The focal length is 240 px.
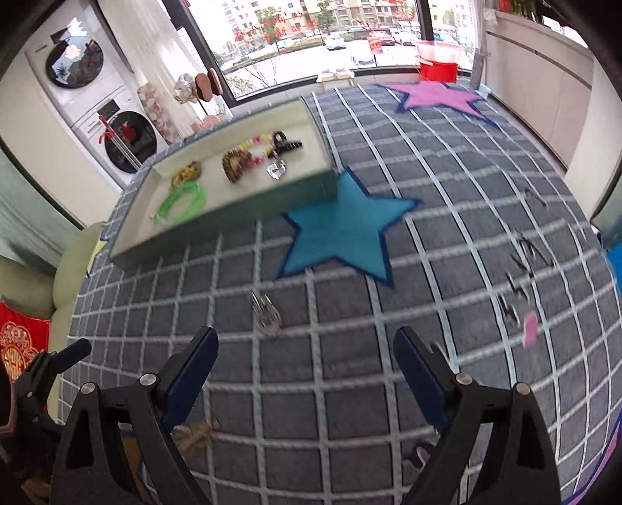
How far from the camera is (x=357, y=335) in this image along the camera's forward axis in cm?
14.6

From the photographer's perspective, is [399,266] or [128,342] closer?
[399,266]

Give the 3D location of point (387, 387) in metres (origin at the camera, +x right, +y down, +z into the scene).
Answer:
(0.049, 0.073, 0.124)

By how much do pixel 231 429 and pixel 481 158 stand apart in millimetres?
339

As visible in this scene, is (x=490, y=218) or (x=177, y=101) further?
(x=177, y=101)

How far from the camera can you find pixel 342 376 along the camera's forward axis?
0.443 ft

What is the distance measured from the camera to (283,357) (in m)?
0.15

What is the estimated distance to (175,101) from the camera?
4.396 feet

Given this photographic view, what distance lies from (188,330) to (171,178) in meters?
0.28

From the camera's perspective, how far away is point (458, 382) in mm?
63

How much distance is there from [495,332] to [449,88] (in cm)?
43.1

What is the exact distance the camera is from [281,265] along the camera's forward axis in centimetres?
19.0

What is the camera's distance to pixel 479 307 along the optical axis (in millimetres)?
127

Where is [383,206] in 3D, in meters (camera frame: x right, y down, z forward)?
(0.067, -0.050, 0.191)

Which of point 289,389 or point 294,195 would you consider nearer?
point 289,389

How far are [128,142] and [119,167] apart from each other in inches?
8.68

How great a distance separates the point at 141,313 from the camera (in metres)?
0.21

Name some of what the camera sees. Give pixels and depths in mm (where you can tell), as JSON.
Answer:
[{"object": "shallow tray", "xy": [218, 229], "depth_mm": 223}, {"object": "clear hair clip", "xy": [266, 317]}, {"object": "brown bead bracelet", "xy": [235, 165]}, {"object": "green bangle", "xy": [183, 202]}]
